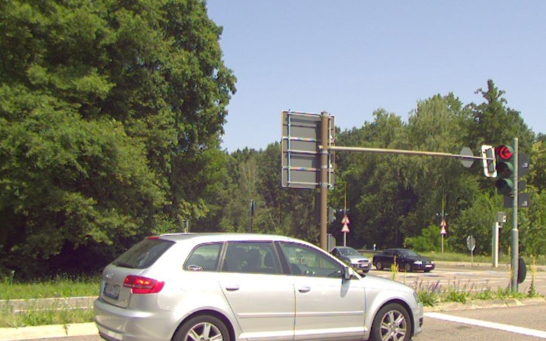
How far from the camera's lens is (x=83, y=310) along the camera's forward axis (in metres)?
8.23

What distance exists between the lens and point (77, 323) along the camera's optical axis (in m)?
7.90

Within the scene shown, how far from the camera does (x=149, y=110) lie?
27.1 meters

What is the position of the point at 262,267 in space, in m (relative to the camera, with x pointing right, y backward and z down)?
(-0.13, -6.81, 1.09)

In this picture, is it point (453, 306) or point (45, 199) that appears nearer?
point (453, 306)

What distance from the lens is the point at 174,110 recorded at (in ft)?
98.3

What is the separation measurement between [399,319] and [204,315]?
2.76 metres

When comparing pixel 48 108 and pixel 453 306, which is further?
pixel 48 108

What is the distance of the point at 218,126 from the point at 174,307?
28.3 metres

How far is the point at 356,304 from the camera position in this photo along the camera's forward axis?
22.6ft

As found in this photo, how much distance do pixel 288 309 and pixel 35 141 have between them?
52.9 feet

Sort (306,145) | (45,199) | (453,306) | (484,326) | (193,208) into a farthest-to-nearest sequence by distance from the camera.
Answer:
(193,208) > (306,145) > (45,199) > (453,306) > (484,326)

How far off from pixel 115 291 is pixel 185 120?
24597mm

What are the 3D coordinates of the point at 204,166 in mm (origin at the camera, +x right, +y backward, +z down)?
(-4216, -36278, -225)

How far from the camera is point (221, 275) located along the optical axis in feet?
20.0

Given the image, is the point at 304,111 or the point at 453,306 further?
the point at 304,111

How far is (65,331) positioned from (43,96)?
1516 centimetres

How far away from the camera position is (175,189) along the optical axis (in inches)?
1301

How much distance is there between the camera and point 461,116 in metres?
76.4

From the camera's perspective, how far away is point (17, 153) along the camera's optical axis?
2097 centimetres

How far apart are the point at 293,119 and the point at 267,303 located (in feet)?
58.4

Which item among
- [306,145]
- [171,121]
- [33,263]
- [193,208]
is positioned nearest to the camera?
[306,145]

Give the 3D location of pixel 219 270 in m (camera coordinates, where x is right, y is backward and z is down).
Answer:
(-0.56, -6.02, 1.00)
